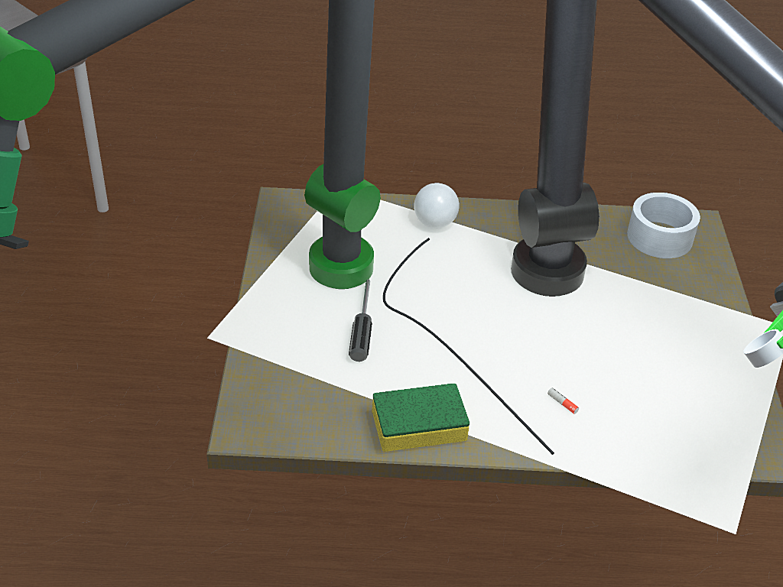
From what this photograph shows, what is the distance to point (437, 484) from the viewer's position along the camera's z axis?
220.1cm

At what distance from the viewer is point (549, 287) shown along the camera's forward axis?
4.912 ft

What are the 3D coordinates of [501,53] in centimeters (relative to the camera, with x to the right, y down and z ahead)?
(35.9, -78.0, 353.3)

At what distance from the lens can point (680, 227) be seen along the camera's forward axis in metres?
1.636

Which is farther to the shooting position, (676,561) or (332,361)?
(676,561)

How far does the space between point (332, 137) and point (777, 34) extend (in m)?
2.817

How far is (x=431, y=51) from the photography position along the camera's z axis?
11.562ft

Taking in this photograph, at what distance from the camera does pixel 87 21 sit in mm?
1014

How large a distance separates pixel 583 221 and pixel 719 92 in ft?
7.147

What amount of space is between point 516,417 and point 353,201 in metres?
0.347

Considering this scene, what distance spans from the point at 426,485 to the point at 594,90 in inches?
65.56

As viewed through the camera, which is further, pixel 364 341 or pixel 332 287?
pixel 332 287

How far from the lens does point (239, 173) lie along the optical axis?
2972 mm

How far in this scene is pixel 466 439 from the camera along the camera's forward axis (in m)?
1.307

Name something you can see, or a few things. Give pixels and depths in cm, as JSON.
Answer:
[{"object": "sponge", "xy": [420, 416], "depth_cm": 129.1}]

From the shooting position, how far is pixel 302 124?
3.167m

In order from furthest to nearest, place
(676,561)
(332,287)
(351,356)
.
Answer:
(676,561) > (332,287) > (351,356)

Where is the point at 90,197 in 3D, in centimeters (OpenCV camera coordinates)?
(-79.3, -25.3, 286.3)
